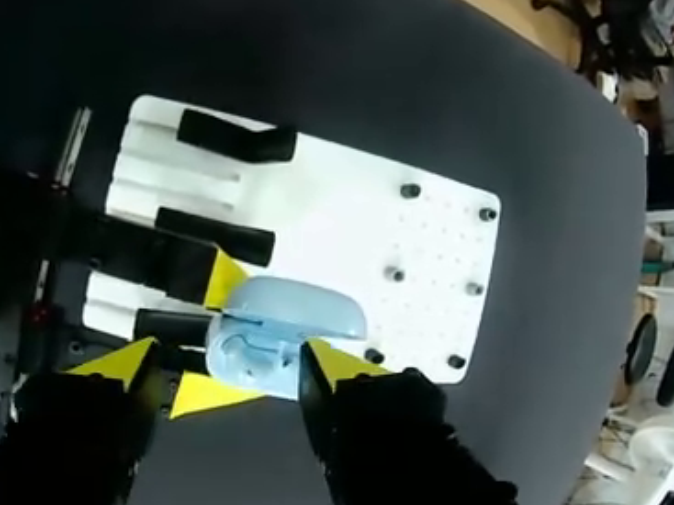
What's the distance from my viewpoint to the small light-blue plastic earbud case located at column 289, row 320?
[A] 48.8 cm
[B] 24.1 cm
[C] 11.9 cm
[C] 11.9 cm
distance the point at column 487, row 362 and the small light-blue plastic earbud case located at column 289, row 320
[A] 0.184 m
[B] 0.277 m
[B] 0.277 m
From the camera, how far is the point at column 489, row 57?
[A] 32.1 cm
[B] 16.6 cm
[A] 32.1 cm
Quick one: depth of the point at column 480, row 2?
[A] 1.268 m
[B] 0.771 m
[A] 1.268 m
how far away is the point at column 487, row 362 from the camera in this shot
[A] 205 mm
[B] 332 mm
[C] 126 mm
[B] 332 mm
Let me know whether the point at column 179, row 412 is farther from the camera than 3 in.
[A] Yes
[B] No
[A] Yes
